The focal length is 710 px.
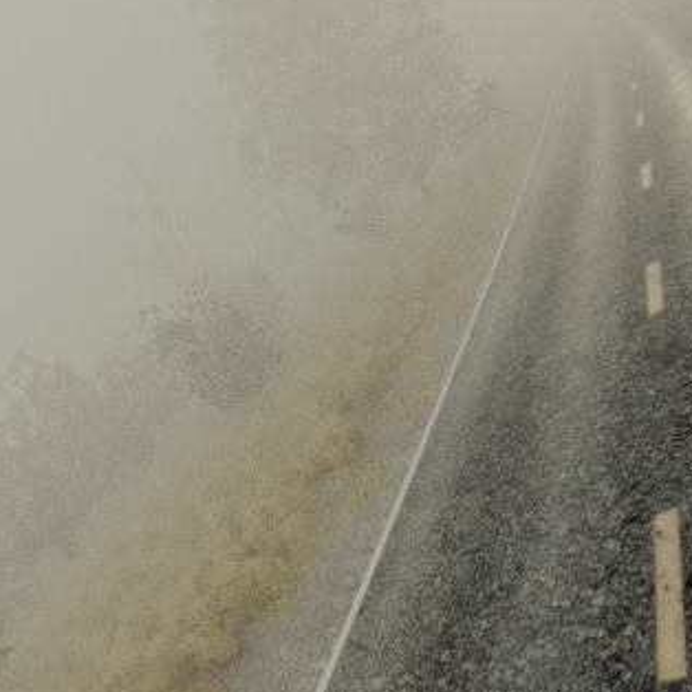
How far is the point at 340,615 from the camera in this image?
7.98 metres

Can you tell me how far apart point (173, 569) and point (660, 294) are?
1019 centimetres

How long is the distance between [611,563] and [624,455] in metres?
1.32

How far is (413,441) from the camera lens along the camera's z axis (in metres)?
11.0

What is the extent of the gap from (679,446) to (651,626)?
1844 millimetres

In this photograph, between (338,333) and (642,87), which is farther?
(338,333)

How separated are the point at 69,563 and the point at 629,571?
74.3 feet

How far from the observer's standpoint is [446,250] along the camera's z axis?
22.4 meters

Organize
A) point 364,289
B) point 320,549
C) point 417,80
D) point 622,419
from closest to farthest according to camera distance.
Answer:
point 622,419
point 320,549
point 364,289
point 417,80

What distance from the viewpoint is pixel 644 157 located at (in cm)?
1405

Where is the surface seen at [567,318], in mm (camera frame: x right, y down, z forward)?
(3058, -344, 10007)

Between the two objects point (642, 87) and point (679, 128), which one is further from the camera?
point (642, 87)

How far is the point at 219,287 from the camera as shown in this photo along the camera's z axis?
31.8m

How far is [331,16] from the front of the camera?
94.0 feet

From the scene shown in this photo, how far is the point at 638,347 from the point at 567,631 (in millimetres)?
3817

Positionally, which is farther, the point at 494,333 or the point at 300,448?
the point at 300,448

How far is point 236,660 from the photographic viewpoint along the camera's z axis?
8.99 metres

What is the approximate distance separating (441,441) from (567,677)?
203 inches

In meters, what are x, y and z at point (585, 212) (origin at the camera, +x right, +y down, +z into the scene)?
(4.53, -2.49, 13.88)

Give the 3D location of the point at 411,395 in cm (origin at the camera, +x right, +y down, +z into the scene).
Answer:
(118, 96, 1309)

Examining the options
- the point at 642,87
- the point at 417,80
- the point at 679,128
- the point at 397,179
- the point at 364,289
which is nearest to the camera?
the point at 679,128

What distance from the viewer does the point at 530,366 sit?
376 inches
